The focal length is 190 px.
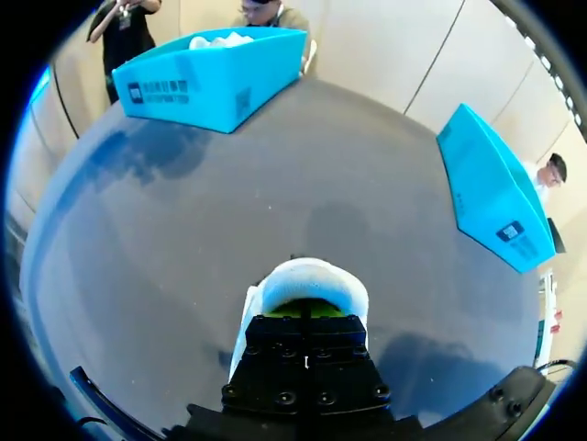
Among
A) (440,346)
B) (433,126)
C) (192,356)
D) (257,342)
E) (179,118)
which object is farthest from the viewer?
(433,126)

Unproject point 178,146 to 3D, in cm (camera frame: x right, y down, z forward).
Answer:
(-20.0, -12.4, 23.4)

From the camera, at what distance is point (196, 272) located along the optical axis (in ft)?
0.550

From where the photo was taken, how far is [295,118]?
11.96 inches

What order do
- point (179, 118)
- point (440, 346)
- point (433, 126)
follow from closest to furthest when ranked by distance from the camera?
point (440, 346)
point (179, 118)
point (433, 126)

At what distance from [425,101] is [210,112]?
161.6cm

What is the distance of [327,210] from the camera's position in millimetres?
227

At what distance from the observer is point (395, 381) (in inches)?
5.74

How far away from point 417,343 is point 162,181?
383mm

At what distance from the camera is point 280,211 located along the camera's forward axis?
0.705ft

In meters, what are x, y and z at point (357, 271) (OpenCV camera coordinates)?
(0.054, 0.049, 0.199)

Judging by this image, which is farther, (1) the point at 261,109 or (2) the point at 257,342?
(1) the point at 261,109

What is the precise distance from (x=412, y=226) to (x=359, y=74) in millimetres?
1436

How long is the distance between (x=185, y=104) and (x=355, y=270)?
0.345 meters

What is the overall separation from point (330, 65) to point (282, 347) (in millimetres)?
1619

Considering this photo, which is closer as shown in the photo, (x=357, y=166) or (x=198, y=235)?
(x=198, y=235)

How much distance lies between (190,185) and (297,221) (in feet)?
0.477

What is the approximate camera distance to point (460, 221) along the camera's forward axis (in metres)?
0.258

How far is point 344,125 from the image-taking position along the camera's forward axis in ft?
1.050

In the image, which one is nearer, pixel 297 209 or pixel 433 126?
pixel 297 209

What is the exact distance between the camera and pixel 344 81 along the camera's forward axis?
1.176 m

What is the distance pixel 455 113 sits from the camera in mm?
311

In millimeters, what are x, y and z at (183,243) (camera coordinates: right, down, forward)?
(-132, 19, 177)
